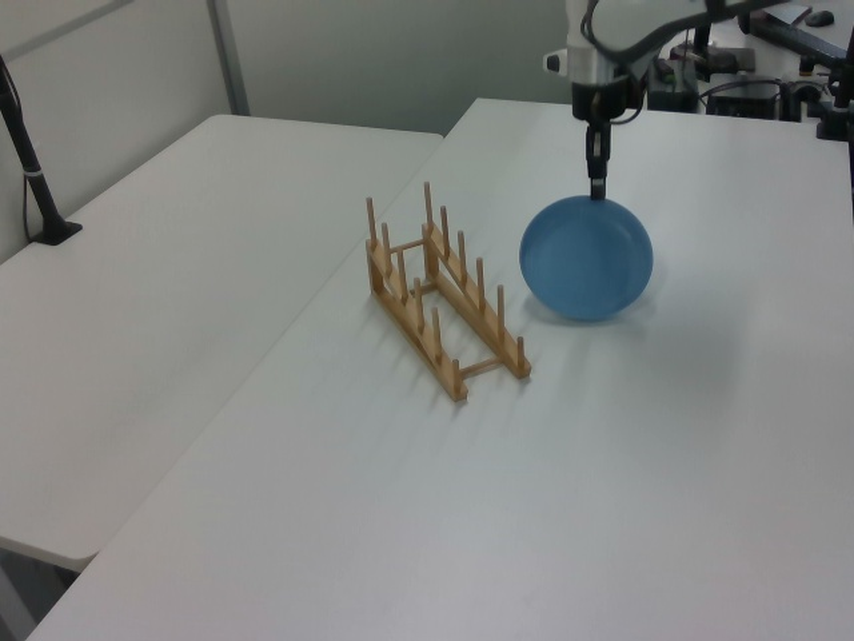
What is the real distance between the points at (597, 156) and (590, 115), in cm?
5.9
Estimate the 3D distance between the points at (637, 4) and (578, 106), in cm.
22.2
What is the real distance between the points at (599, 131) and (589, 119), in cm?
2.3
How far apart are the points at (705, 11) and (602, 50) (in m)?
0.130
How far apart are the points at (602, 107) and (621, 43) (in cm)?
16.8
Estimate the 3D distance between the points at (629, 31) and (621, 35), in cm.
1.0
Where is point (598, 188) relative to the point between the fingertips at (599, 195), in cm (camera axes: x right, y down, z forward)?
-0.7, -0.7, -2.1
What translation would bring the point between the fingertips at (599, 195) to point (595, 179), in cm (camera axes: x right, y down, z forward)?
-1.2, -2.0, -2.8
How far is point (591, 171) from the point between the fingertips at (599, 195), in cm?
6.9
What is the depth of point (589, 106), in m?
1.140
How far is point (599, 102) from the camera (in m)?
1.132
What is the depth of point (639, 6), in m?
0.942
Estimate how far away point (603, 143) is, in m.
1.161
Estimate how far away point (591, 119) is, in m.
1.148
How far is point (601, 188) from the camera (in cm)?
122.1
